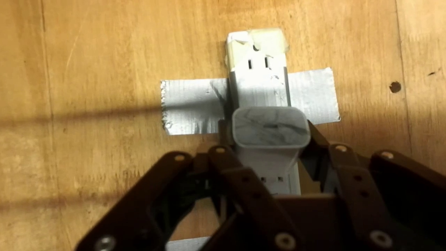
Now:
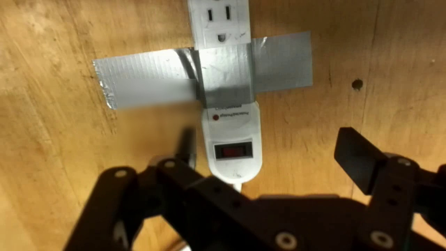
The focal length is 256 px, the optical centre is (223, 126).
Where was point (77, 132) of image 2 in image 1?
out of view
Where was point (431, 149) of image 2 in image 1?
out of view
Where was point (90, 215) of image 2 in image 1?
on the gripper
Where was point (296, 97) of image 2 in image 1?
out of view
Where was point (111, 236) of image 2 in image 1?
on the gripper
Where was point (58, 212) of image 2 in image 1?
out of view
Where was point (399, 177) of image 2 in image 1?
on the gripper
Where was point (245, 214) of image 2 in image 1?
on the gripper
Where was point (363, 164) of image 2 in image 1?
on the gripper
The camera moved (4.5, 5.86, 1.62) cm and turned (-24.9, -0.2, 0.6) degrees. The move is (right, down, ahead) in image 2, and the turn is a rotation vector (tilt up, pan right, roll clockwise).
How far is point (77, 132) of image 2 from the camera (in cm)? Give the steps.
Match in image 1: out of view, so can't triangulate
Depth ≈ 26.4 cm
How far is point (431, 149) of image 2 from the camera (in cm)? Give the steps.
Match in image 1: out of view, so can't triangulate
Depth ≈ 26.7 cm
